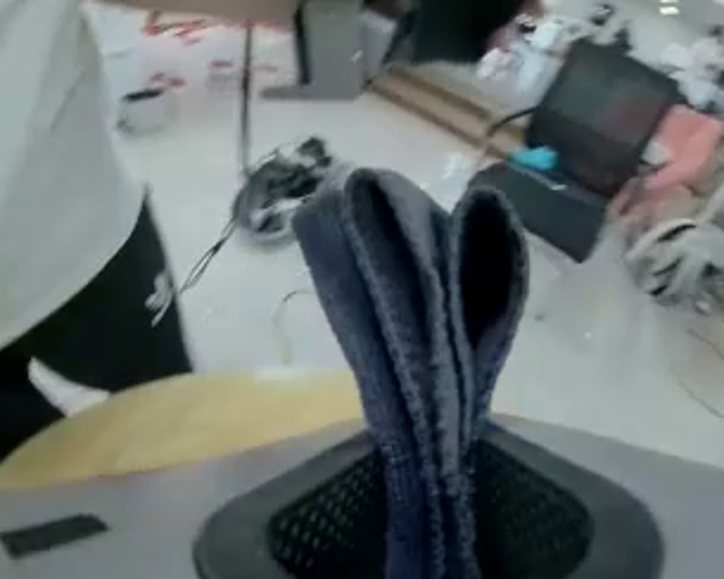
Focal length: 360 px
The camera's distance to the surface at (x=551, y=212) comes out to 3 ft.
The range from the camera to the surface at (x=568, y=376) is 4 ft.
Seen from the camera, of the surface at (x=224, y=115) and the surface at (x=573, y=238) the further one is the surface at (x=224, y=115).
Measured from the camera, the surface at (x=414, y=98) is 8 ft away.
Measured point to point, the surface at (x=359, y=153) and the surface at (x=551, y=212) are 4 ft apart.
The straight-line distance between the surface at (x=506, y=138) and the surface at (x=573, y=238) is 5 ft.
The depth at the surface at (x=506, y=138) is 7 ft.
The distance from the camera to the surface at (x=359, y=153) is 6 ft.
